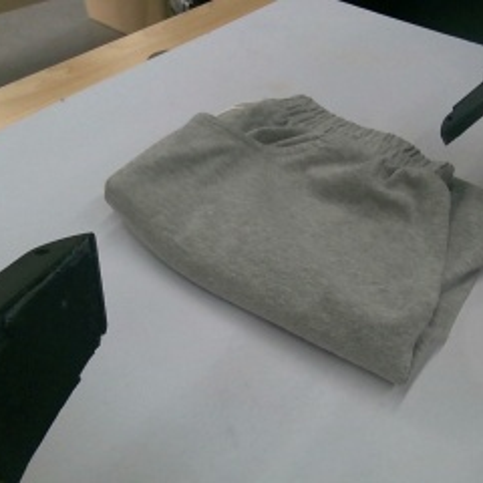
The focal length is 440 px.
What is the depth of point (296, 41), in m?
0.506
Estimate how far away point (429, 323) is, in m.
0.260
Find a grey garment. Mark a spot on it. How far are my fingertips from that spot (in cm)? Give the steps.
Where the fingertips would meet: pixel (310, 249), depth: about 11.2 cm
Grey garment: pixel (288, 204), depth: about 29.9 cm
Ahead = object depth - fingertip depth = 29.9 - 11.2 = 18.7 cm
Right of the fingertips: about 0.2 cm
Down from the fingertips: about -2.8 cm
Distance = sqrt(ahead^2 + right^2 + down^2) = sqrt(18.7^2 + 0.2^2 + (-2.8)^2) = 18.9 cm
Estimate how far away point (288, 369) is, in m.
0.238
